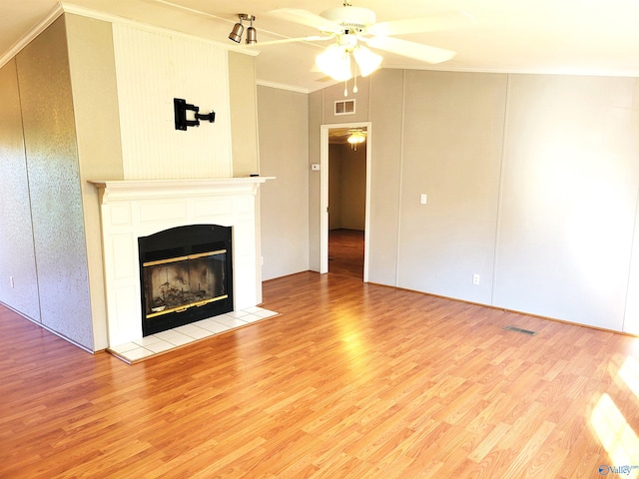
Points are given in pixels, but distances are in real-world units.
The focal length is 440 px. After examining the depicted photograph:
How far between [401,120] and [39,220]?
13.6 feet

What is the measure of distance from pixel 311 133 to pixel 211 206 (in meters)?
2.63

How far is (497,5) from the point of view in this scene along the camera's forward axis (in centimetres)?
269

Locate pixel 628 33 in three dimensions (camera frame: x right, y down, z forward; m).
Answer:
(2.08, -1.39, 2.93)

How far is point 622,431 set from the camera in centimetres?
263

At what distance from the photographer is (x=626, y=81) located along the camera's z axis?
4.02 metres

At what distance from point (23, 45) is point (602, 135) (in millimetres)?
5390

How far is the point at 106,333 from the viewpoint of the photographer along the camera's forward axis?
3758 mm

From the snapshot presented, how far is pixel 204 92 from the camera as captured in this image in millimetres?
4227

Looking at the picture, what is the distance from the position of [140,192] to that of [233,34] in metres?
1.51

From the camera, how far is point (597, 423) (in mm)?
2711

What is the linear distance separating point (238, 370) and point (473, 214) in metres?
3.20

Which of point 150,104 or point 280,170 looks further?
point 280,170

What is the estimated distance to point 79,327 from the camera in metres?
3.82

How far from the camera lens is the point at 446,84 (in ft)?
16.6

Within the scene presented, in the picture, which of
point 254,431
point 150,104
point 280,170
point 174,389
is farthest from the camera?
point 280,170

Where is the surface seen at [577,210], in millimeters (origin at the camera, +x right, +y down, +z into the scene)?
(2582, -295, 4359)

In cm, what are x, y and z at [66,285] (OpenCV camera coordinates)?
(-226, 41, 388)

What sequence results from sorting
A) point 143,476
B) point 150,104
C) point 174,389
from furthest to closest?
point 150,104 → point 174,389 → point 143,476

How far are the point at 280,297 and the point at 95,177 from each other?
2589 millimetres

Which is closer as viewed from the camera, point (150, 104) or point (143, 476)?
point (143, 476)

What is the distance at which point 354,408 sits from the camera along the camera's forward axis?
2.88m

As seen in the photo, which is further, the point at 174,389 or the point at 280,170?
the point at 280,170
